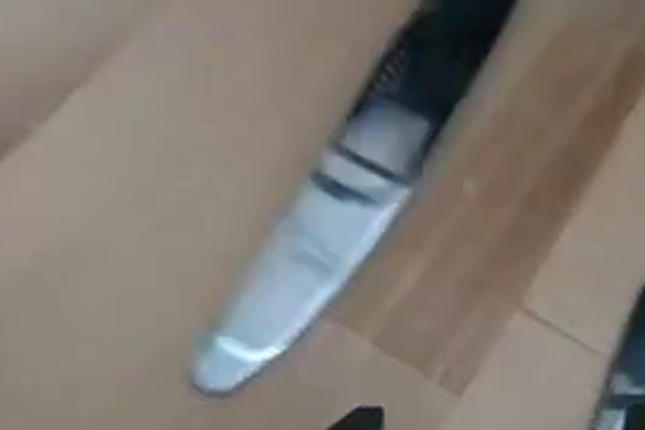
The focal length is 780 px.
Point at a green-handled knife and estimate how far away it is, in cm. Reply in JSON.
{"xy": [361, 182], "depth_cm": 14.7}
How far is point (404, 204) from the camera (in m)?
0.147
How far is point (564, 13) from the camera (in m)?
0.173
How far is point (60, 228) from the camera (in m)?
0.135
